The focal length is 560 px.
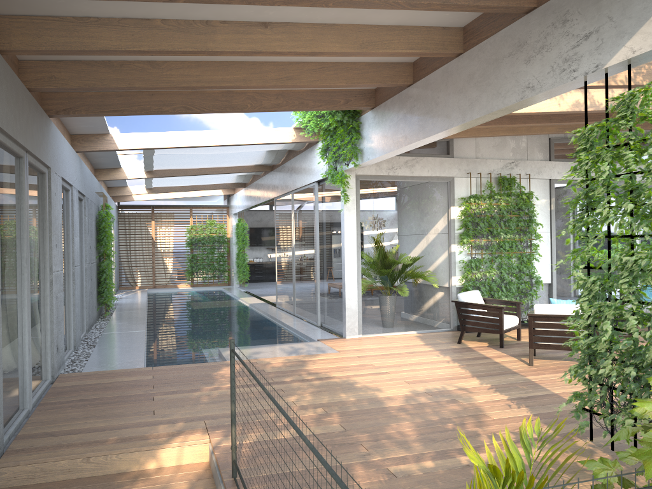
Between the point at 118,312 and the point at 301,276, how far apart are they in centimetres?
476

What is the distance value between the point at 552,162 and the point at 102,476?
904 centimetres

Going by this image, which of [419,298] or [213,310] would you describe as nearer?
[419,298]

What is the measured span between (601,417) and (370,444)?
1673 millimetres

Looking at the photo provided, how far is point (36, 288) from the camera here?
19.7 ft

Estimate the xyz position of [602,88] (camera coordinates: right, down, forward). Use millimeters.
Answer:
(3123, -1769, 6389)

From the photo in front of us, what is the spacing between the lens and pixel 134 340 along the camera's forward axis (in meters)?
9.30

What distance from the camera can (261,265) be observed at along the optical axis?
23.5 meters

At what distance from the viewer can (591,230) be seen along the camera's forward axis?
12.9 feet

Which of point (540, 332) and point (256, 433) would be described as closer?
point (256, 433)

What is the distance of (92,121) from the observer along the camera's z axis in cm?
829

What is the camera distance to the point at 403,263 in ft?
31.1

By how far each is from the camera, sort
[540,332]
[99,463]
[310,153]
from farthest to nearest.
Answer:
[310,153] > [540,332] > [99,463]

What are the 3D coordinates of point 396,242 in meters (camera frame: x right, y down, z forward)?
(1.18, -0.03, 9.44)

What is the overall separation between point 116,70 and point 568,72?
4.24m

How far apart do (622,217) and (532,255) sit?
6394 millimetres

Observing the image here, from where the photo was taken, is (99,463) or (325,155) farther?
(325,155)

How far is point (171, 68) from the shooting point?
588 cm

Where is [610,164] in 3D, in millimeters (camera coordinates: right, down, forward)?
(2004, -563, 3980)

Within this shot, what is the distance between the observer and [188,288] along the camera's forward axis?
69.6ft

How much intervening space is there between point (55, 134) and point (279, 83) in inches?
116

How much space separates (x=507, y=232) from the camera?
9.87 meters

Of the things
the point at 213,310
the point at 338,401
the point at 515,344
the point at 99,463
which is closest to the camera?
the point at 99,463
